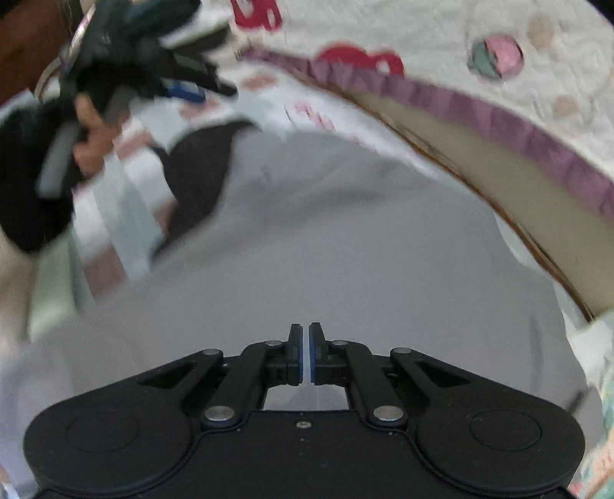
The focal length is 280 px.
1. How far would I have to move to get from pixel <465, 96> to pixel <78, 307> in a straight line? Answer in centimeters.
Looks like 55.3 cm.
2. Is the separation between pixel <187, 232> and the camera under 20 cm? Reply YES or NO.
NO
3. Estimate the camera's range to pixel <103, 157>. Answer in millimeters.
207 mm, roughly.
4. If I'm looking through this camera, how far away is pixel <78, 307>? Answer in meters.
The depth is 0.258 m.
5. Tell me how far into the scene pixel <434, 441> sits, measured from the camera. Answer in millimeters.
Looks like 45 mm.
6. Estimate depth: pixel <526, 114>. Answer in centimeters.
Approximately 22.7 cm.
